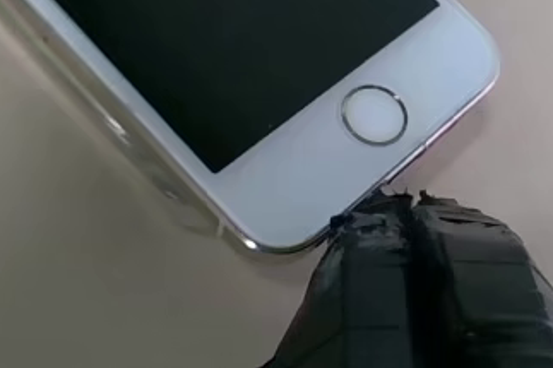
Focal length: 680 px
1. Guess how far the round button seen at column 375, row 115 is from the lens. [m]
approximately 0.111 m
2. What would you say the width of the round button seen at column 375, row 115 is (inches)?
approximately 0.4 in
